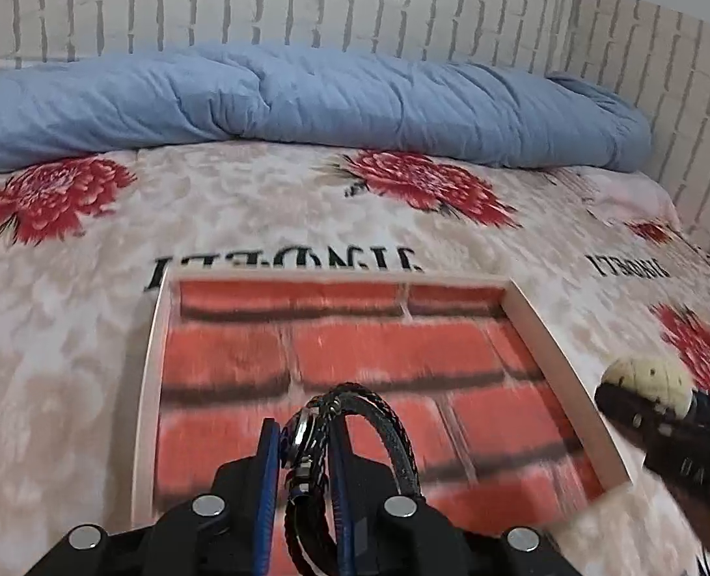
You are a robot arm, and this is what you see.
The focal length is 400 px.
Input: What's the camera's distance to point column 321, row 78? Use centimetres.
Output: 66.4
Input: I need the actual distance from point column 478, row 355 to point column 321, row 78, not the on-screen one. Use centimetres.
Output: 56.9
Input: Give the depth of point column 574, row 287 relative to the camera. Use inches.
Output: 18.6
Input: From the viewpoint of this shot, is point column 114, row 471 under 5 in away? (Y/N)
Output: N
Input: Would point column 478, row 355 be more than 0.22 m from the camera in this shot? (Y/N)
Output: Y
